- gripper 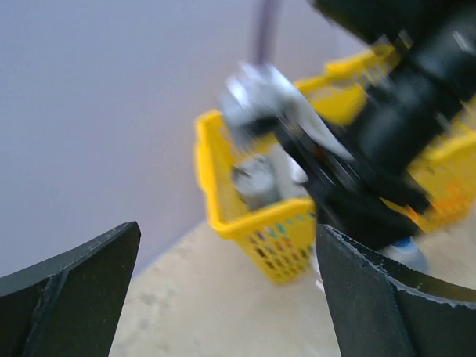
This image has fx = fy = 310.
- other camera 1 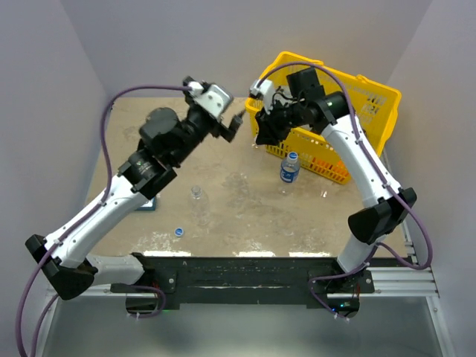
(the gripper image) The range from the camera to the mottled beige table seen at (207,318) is five hundred seventy-nine millimetres.
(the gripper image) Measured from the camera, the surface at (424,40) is one hundred seventy-one millimetres away.
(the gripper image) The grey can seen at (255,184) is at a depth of six hundred ten millimetres.
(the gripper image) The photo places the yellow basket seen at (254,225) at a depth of four hundred three millimetres.
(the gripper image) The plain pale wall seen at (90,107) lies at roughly five hundred thirty-six millimetres from the camera.
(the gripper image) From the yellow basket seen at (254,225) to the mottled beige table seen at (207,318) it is two hundred eighty-three millimetres.
